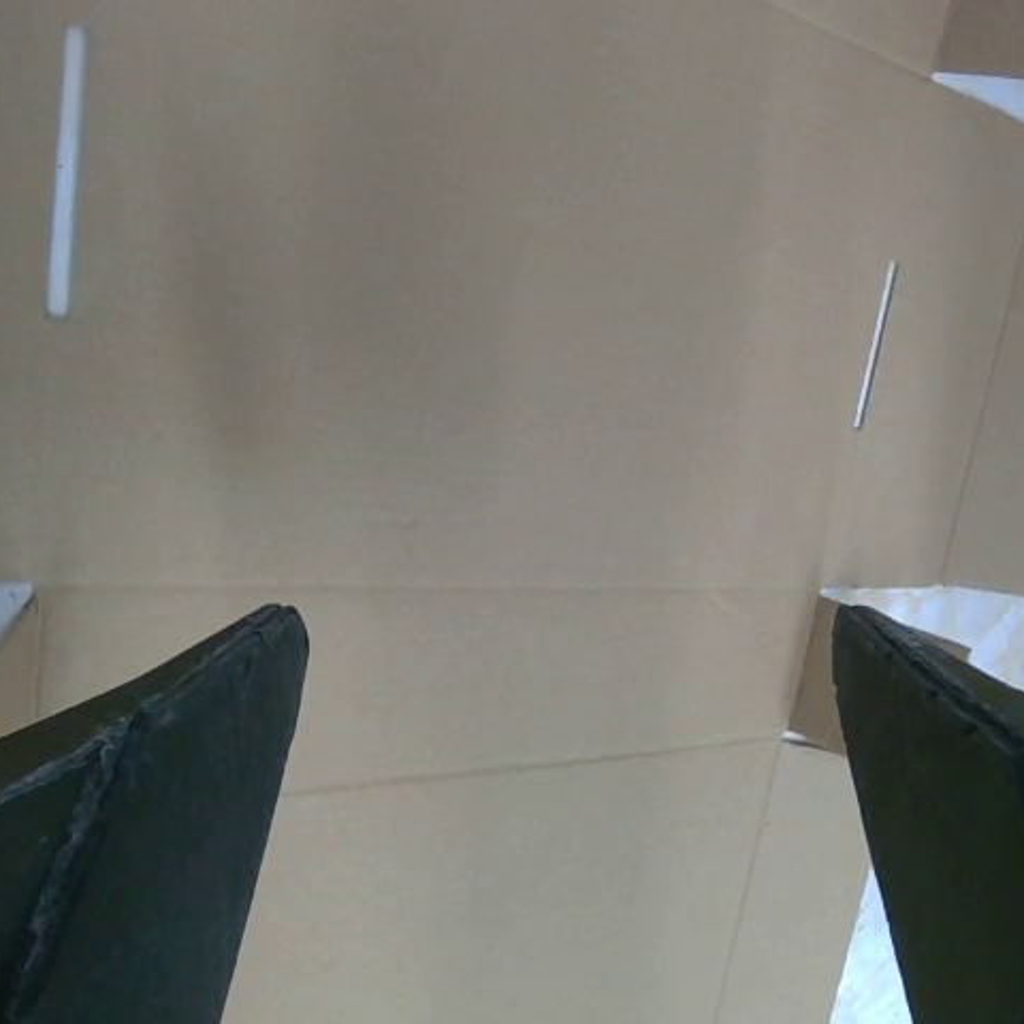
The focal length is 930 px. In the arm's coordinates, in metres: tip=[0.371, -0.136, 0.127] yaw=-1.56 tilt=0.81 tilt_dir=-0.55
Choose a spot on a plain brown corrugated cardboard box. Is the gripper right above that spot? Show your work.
Plain brown corrugated cardboard box: at (434, 395)
Where the gripper would land: (361, 508)
Error right in the picture ~ 0.021 m
Error up in the picture ~ 0.030 m
Picture right, in the arm's axes = (cos(yaw), sin(yaw)) = (cos(-1.56), sin(-1.56)) = (0.011, -1.000)
Picture up, in the arm's axes = (-sin(yaw), cos(yaw)) = (1.000, 0.011)
Move = error right * picture right + error up * picture up = 0.021 * (0.011, -1.000) + 0.030 * (1.000, 0.011) = (0.030, -0.021) m
Goal = tip + move = (0.371, -0.136) + (0.030, -0.021) = (0.401, -0.157) m
Distance to move = sqrt(0.030**2 + (-0.021)**2) = 0.037 m
Lined up (within 0.02 m)? 0.037 >= 0.02, so no
